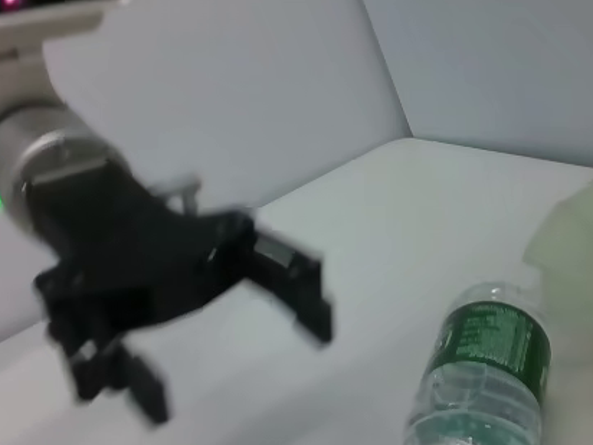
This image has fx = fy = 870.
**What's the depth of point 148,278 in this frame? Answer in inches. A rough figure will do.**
~14 inches.

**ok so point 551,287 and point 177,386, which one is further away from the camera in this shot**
Point 177,386.

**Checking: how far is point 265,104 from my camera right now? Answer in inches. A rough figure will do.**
~36 inches.

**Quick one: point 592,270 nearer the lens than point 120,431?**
Yes.

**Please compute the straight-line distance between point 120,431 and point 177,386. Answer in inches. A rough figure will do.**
~2 inches.

